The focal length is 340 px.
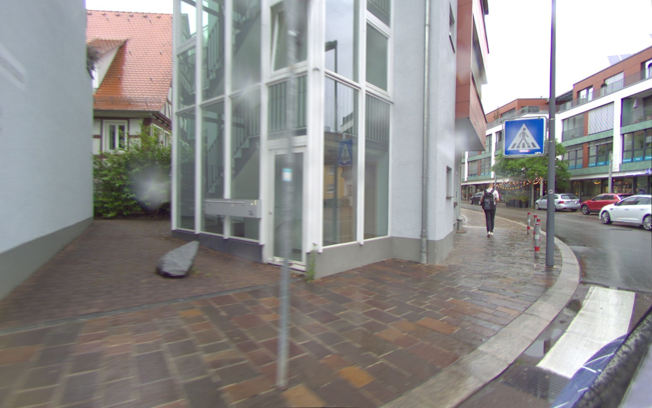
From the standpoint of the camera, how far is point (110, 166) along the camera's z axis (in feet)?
45.9

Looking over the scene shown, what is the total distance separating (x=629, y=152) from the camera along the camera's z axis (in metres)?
27.6

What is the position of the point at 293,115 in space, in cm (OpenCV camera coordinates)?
(-21, -61, 251)

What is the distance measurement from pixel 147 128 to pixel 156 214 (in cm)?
372

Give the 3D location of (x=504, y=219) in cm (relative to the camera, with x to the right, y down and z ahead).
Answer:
(994, 101, 1829)

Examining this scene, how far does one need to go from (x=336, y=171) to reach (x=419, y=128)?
96.1 inches

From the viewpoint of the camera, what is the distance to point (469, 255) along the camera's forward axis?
7.96 meters

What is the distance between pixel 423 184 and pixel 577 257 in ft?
13.4

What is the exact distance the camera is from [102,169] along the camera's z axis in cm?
1252

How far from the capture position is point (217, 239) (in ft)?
24.5

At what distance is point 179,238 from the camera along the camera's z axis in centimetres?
863

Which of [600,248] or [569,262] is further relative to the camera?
[600,248]

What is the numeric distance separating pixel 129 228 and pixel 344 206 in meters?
6.58

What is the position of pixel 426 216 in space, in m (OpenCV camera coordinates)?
(2.15, 0.32, 6.96)

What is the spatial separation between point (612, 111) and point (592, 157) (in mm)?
7989

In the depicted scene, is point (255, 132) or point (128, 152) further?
point (128, 152)

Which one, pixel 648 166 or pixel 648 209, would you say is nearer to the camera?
pixel 648 209

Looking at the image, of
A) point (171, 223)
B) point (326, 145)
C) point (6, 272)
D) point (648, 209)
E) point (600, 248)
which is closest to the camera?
point (6, 272)

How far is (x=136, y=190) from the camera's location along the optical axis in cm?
1262

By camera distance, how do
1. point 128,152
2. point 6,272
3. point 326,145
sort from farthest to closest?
1. point 128,152
2. point 326,145
3. point 6,272

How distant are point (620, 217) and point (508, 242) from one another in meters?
10.2

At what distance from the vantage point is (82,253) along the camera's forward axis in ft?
21.7

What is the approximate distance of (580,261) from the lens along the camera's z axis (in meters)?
7.35
